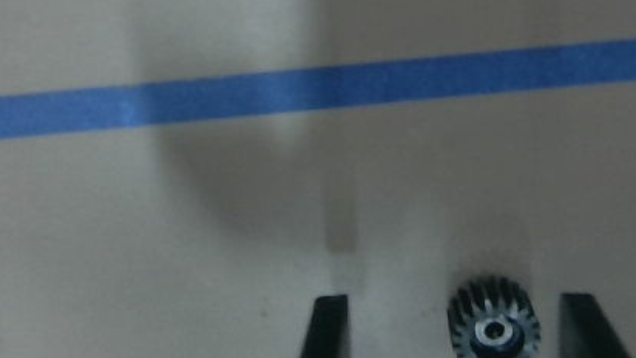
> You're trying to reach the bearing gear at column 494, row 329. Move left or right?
That's right.
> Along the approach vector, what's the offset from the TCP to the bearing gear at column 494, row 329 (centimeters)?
Around 1.4 centimeters forward.
